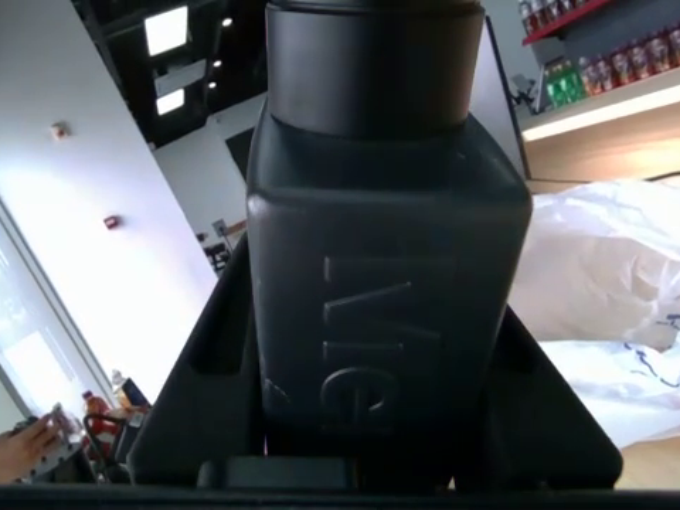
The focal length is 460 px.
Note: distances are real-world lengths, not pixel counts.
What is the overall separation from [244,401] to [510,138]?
82.9 centimetres

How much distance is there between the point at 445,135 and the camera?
6.9 cm

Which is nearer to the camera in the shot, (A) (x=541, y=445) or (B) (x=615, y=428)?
(A) (x=541, y=445)

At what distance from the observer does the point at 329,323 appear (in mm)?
65

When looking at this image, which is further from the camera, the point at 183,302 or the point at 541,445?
the point at 183,302

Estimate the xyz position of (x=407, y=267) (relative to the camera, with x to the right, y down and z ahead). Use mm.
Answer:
(9, 2, 61)

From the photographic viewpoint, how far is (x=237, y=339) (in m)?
0.085

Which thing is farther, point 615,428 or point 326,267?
point 615,428

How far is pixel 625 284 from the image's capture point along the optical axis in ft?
1.744

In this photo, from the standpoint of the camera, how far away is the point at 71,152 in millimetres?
3365

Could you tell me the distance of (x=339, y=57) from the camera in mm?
60

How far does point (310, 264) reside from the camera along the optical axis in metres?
0.060

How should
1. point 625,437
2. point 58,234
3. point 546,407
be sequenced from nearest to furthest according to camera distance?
point 546,407
point 625,437
point 58,234

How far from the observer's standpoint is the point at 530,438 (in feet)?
0.236

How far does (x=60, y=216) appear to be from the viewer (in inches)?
132.23

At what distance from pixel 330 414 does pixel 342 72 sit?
0.051m

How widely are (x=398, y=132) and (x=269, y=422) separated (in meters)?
0.050

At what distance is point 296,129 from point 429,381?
0.141ft

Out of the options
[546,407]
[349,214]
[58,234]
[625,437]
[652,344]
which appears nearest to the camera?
[349,214]

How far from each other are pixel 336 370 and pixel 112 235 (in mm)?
3829

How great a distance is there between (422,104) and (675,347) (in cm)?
34.0

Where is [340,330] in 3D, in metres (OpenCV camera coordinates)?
(0.000, 0.011, 0.066)

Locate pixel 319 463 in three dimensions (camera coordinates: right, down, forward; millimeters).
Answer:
(-3, 28, 63)
